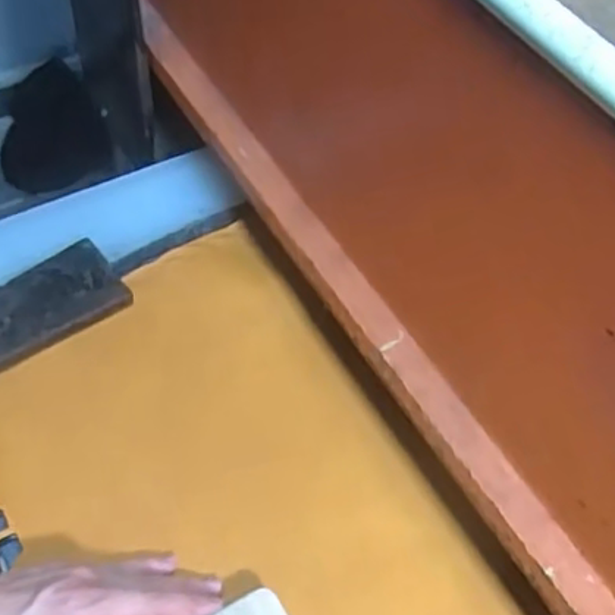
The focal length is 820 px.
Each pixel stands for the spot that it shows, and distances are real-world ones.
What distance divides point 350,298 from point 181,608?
0.239m

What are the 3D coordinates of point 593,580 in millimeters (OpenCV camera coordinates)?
(164, 157, 483)

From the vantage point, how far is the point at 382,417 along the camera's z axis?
0.646m

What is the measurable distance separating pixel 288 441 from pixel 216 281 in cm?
15.5

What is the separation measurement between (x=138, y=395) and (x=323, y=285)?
16.9 cm

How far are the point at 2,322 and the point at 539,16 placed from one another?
0.461m

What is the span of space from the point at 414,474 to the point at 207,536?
163 millimetres

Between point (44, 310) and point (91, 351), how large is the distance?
0.166 feet

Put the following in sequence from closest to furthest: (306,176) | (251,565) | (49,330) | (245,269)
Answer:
(251,565) < (49,330) < (245,269) < (306,176)

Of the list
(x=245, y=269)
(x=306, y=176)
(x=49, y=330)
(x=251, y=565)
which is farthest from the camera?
(x=306, y=176)

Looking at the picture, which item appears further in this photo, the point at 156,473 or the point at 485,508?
the point at 156,473

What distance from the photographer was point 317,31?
0.631m

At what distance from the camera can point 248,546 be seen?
57.8cm

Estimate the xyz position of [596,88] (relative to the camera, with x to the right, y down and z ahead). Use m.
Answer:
(0.119, -0.090, 0.342)

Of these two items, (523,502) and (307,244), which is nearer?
(523,502)

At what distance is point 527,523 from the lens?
504 mm

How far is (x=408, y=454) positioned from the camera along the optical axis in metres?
0.634

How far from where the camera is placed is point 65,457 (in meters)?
0.596

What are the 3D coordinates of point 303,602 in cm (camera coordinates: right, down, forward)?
(-0.4, 20.0, 56.0)

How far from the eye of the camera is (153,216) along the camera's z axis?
2.464 ft

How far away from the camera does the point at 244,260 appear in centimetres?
71.1

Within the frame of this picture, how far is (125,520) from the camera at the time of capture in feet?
1.884

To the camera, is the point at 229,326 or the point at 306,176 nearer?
the point at 229,326
